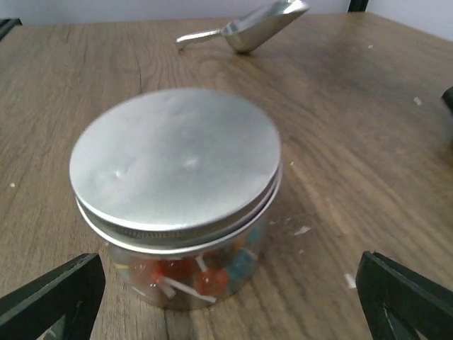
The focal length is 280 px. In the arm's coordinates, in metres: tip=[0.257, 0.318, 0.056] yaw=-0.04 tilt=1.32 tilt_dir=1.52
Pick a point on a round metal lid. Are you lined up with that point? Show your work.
Round metal lid: pixel (173, 161)
Going straight down, the gripper lands at: (223, 322)
Offset right in the picture ~ -0.022 m
Offset up in the picture ~ 0.029 m
Picture right, in the arm's axes = (cos(yaw), sin(yaw)) = (cos(-0.04), sin(-0.04)) = (0.999, -0.040)
Picture up, in the arm's axes = (-sin(yaw), cos(yaw)) = (0.040, 0.999)
Move = offset right * picture right + offset up * picture up = -0.022 * (0.999, -0.040) + 0.029 * (0.040, 0.999) = (-0.021, 0.030) m
Goal = tip + move = (0.257, 0.318) + (-0.021, 0.030) = (0.236, 0.348) m
Distance to move = sqrt((-0.021)**2 + 0.030**2) = 0.037 m
Lined up (within 0.02 m)? 0.037 >= 0.02, so no
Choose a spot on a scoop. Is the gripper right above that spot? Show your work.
Scoop: pixel (249, 31)
Going straight down, the gripper lands at: (223, 322)
Offset right in the picture ~ 0.024 m
Offset up in the picture ~ 0.331 m
Picture right, in the arm's axes = (cos(yaw), sin(yaw)) = (cos(-0.04), sin(-0.04)) = (0.999, -0.040)
Picture up, in the arm's axes = (-sin(yaw), cos(yaw)) = (0.040, 0.999)
Move = offset right * picture right + offset up * picture up = 0.024 * (0.999, -0.040) + 0.331 * (0.040, 0.999) = (0.037, 0.330) m
Goal = tip + move = (0.257, 0.318) + (0.037, 0.330) = (0.294, 0.648) m
Distance to move = sqrt(0.037**2 + 0.330**2) = 0.332 m
Lined up (within 0.02 m)? 0.332 >= 0.02, so no
